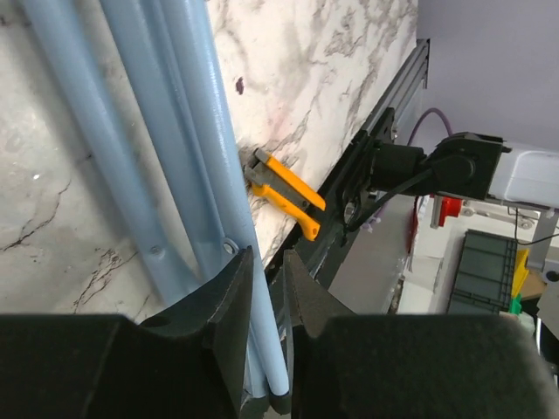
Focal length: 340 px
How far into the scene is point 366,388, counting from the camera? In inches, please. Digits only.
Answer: 1.2
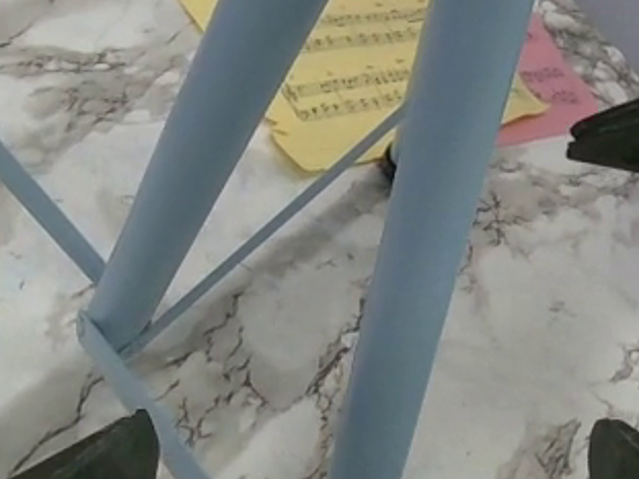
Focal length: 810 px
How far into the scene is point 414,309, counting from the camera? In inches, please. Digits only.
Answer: 4.9
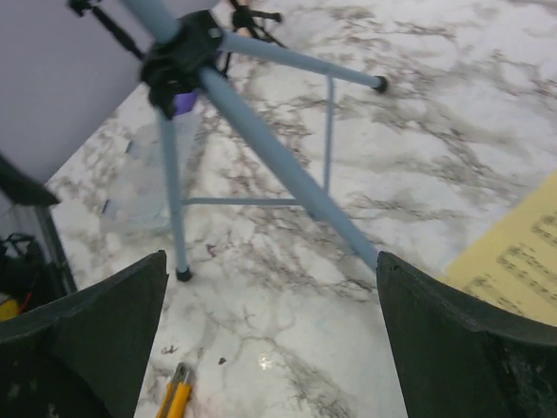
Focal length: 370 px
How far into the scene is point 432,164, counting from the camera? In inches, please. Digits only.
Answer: 16.0
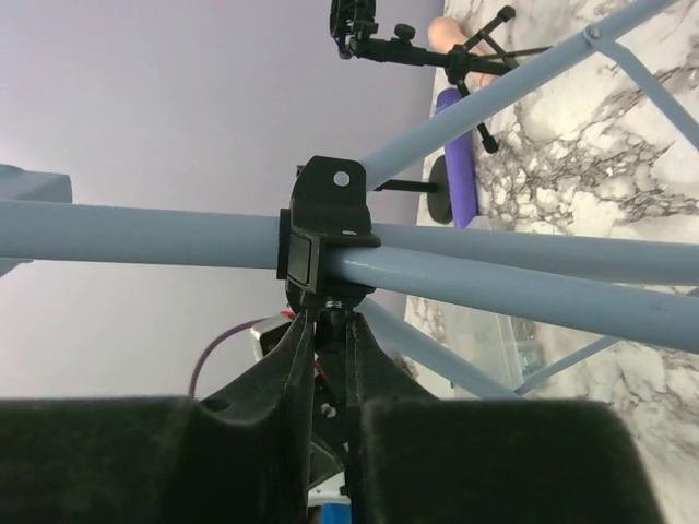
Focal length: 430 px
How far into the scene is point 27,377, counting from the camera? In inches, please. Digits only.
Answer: 31.4
